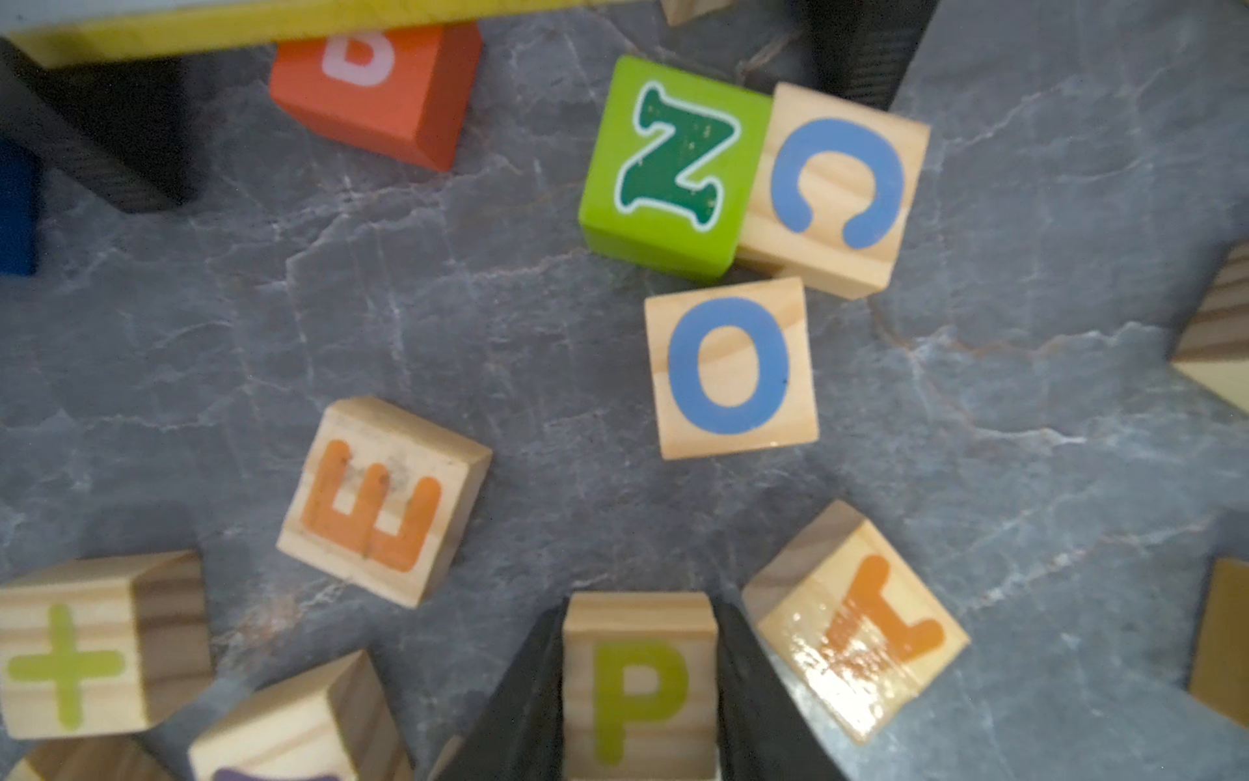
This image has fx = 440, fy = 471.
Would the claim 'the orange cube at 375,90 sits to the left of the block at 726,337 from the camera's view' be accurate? yes
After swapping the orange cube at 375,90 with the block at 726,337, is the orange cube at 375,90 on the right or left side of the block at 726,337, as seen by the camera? right
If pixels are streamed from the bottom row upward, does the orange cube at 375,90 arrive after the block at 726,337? yes
